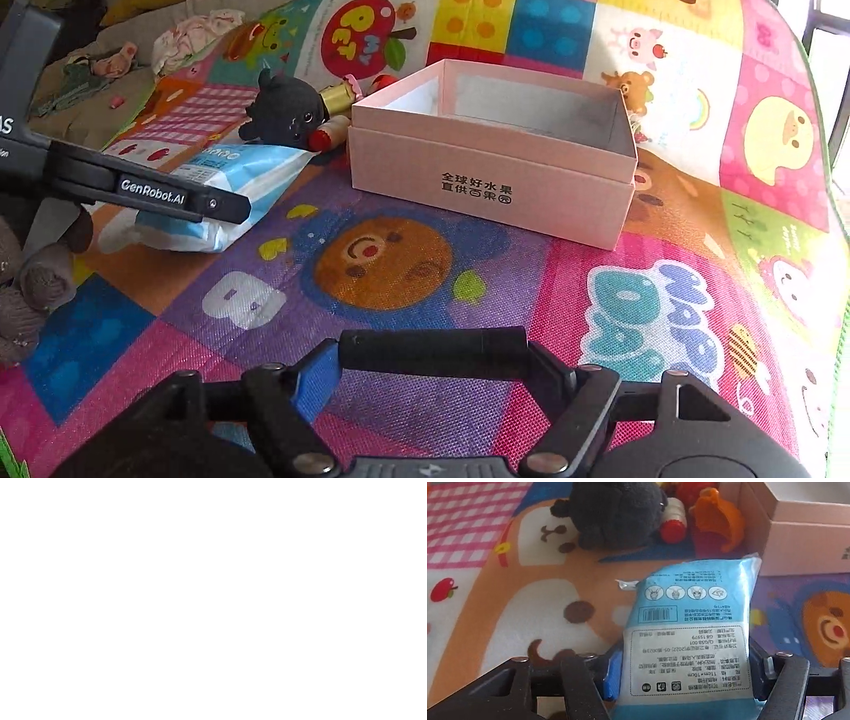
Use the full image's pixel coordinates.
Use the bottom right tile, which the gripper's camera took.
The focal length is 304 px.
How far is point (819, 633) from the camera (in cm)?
19.9
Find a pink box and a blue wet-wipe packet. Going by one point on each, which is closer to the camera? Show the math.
Pink box: pixel (841, 539), depth: about 22.0 cm
Blue wet-wipe packet: pixel (689, 636), depth: about 12.5 cm
Comparison: 12.5 < 22.0
Answer: blue wet-wipe packet
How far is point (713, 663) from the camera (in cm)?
11.7
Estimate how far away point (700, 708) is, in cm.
10.7
